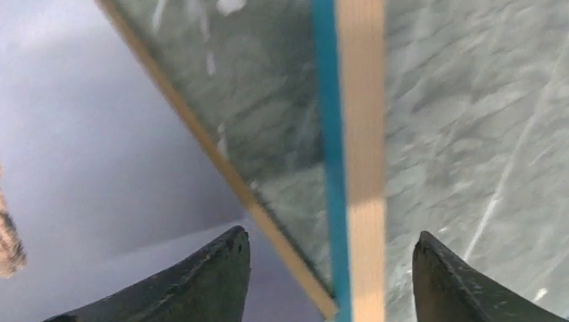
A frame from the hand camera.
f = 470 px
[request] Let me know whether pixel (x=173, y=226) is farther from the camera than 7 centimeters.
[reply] Yes
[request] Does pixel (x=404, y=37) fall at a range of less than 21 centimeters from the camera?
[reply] Yes
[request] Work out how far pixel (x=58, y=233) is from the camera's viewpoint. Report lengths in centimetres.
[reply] About 14.9 centimeters
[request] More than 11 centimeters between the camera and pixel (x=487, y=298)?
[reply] No
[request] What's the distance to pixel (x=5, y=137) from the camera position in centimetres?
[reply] About 13.3 centimeters
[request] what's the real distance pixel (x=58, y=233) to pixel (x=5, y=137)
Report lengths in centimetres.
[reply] About 3.2 centimeters
